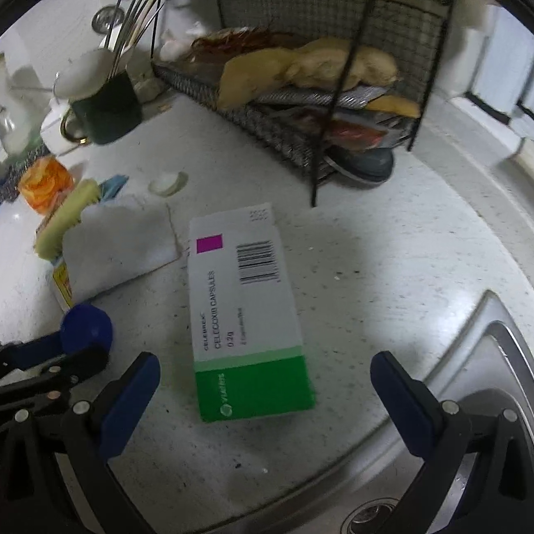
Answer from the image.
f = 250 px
Input: narrower than 30 millimetres, the white medicine box?
Output: nope
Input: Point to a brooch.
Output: I can't see the brooch here.
